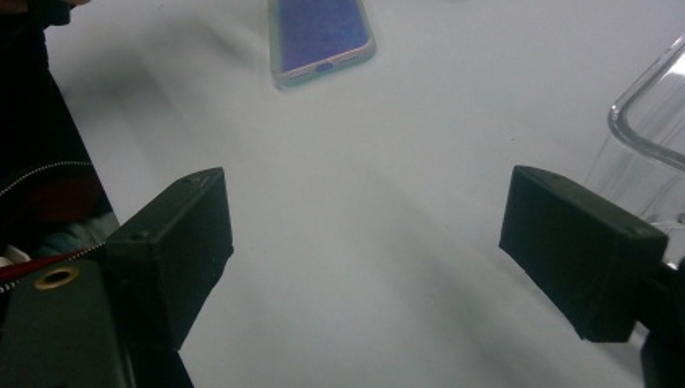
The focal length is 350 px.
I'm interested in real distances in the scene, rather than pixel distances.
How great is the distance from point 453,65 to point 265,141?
0.124m

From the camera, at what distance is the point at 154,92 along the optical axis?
0.965 ft

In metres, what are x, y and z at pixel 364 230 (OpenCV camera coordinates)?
(0.011, 0.018, 0.172)

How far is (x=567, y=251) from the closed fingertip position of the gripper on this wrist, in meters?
0.054

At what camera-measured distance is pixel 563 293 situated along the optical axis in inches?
3.16

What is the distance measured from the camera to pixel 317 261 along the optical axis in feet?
0.562

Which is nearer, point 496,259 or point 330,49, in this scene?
point 496,259

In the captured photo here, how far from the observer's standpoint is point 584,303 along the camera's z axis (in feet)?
0.244

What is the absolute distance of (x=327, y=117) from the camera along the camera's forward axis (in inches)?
8.61

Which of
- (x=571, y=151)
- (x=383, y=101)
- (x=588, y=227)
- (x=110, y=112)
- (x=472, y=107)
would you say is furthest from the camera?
(x=110, y=112)

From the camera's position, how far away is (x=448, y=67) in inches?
8.24

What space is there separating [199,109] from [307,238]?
5.91 inches

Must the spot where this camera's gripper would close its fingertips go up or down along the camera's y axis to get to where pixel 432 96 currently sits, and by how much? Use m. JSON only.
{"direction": "up", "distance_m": 0.063}

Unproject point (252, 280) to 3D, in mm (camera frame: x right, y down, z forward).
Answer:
(-45, 44, 177)

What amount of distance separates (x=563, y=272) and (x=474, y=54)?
16.5cm

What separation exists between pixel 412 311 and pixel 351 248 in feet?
0.134

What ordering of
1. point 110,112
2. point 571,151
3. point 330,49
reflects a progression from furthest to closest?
1. point 110,112
2. point 330,49
3. point 571,151

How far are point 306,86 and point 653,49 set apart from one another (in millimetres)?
191

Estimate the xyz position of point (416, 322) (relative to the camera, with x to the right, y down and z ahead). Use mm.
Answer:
(30, 53, 144)

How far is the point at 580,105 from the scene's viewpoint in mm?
170

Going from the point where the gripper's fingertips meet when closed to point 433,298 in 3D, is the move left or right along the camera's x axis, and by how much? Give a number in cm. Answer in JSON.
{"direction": "right", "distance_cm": 2.9}

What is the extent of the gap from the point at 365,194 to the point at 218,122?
131 mm

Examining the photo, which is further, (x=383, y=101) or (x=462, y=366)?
(x=383, y=101)

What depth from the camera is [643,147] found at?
14.5cm

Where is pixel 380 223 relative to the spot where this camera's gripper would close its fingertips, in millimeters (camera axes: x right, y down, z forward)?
(10, 8, 59)

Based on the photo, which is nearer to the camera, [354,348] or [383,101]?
[354,348]

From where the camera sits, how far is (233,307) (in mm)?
172
